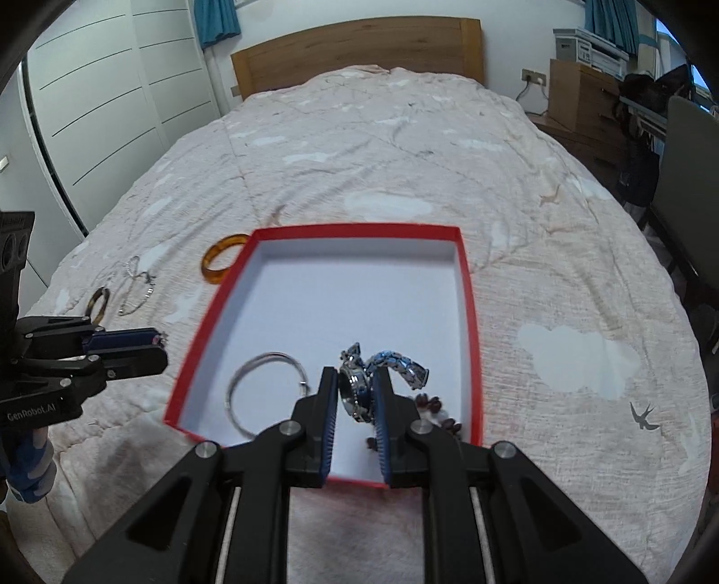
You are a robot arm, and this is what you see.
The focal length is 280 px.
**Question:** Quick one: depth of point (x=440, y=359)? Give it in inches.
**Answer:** 7.6 inches.

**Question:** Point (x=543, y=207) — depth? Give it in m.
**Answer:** 0.289 meters.

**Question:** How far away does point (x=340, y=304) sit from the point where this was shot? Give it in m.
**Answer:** 0.240 meters.

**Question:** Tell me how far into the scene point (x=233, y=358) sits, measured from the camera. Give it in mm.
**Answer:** 221 millimeters.

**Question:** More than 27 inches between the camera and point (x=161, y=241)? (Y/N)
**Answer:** N.

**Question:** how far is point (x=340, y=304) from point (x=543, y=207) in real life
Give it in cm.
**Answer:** 29.5 centimeters.

